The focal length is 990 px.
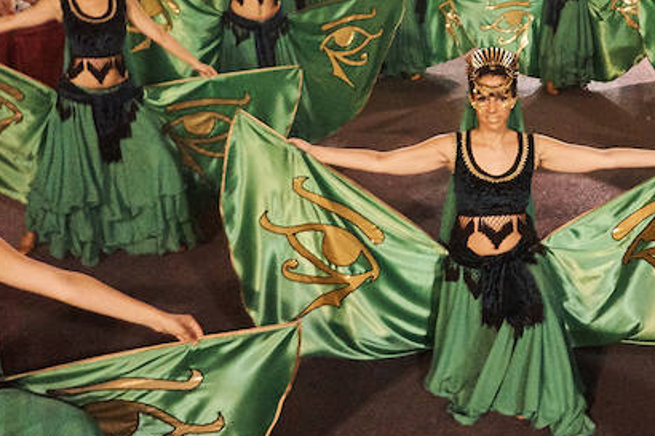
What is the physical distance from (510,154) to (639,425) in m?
1.48

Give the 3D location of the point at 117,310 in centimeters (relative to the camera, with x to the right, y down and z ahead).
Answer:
(-66, 29, 336)

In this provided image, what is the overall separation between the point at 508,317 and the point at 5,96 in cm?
387

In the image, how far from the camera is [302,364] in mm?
5474

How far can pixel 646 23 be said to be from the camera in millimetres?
8599

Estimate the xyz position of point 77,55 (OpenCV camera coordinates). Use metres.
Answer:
(-1.57, -1.04, 6.50)

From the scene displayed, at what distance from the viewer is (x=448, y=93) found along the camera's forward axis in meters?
11.6

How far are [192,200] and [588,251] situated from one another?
3279mm

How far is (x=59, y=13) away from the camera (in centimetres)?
653

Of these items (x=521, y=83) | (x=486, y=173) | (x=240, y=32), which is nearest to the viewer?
(x=486, y=173)

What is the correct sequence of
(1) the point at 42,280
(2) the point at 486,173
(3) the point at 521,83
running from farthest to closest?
(3) the point at 521,83 → (2) the point at 486,173 → (1) the point at 42,280

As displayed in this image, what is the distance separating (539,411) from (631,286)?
830 millimetres

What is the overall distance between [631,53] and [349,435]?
745 centimetres

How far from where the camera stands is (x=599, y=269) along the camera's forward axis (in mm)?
4849

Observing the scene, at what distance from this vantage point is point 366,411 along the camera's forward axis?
4.99 m

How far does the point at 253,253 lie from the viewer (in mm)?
5150

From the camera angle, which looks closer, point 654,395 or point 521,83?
point 654,395

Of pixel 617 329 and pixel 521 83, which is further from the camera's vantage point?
pixel 521 83

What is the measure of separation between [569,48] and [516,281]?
6994 mm

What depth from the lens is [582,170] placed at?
4.60 metres

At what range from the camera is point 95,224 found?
6.82 m

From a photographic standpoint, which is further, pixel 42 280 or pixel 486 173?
pixel 486 173

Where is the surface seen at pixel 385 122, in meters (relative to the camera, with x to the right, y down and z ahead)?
(0.61, -1.00, 10.34)
